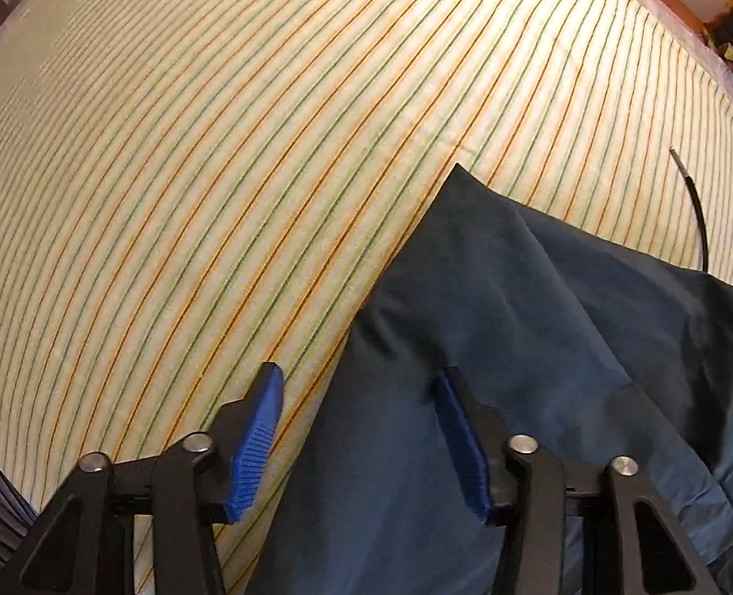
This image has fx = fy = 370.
> Locate a striped bed sheet and estimate the distance from the camera (cm).
[235, 143], 13.0 cm
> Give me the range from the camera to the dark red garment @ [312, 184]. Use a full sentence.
There isn't a dark red garment in this view.
> I'd like the distance from the camera to the point at [104, 261]. Use a full sentence.
The point at [104, 261] is at a depth of 12.5 cm.
